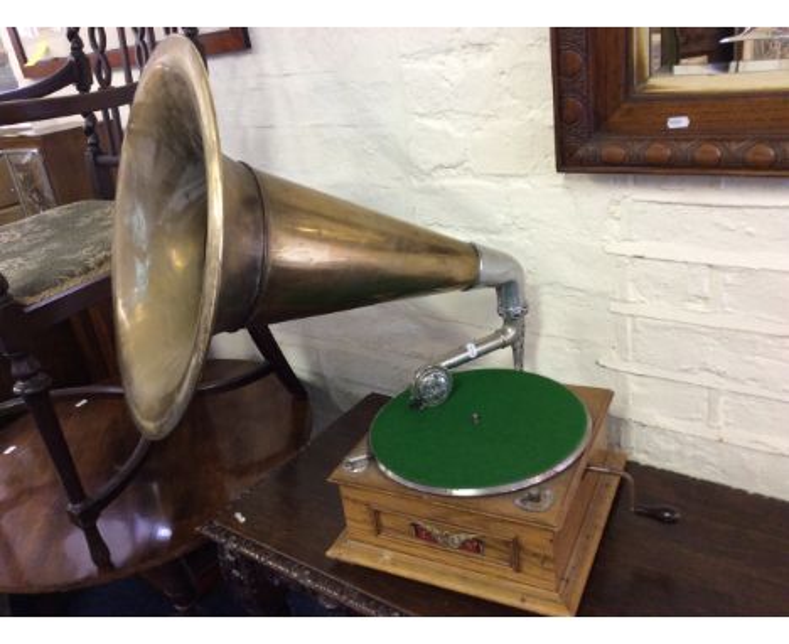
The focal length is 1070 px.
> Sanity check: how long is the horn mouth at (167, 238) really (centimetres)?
49.6 cm
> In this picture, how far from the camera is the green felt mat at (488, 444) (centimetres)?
122.6 cm
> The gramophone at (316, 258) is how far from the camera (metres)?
1.218 m
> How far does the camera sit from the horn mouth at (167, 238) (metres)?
1.349 m
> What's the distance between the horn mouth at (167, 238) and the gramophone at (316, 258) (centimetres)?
23.9 cm
